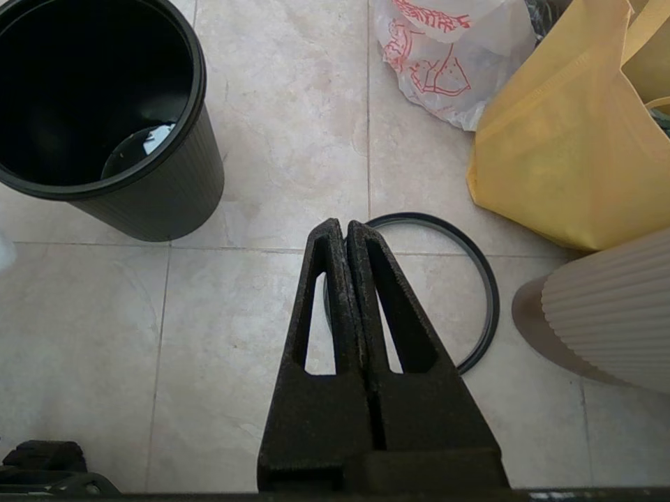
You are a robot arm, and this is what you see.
| the spot at (574, 166) distance to camera | 0.538 m. |
| the spot at (137, 259) camera range | 0.654 m. |
| direct distance the spot at (556, 344)–the spot at (192, 362) | 0.499 m. |
| the spot at (192, 362) distance from viewpoint | 0.627 m. |
| the spot at (190, 282) z distance from camera | 0.652 m. |
| the spot at (556, 344) camera range | 0.606 m. |
| range to the spot at (61, 353) | 0.617 m. |
